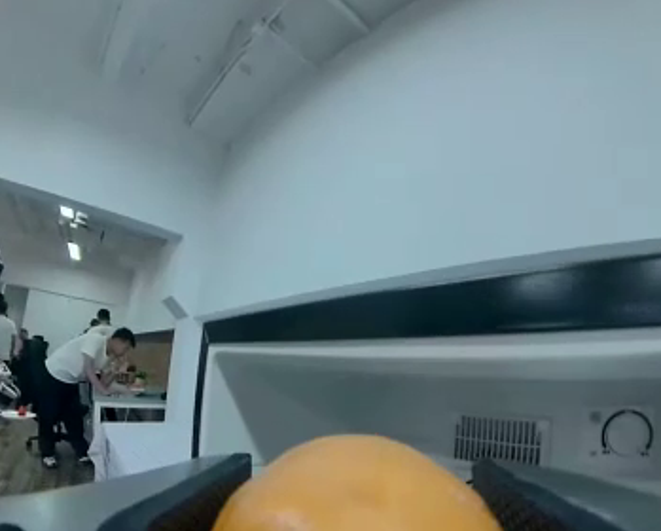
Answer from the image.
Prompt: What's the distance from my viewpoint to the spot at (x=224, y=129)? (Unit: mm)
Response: approx. 2748 millimetres

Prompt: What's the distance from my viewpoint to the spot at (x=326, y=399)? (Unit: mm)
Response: approx. 300 millimetres

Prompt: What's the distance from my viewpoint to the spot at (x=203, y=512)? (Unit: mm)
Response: approx. 68 millimetres

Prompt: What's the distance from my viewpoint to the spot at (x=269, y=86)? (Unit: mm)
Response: approx. 2283 millimetres

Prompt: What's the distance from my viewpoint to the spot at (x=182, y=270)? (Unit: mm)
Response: approx. 2333 millimetres

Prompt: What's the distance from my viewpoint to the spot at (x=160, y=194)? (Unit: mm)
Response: approx. 2364 millimetres

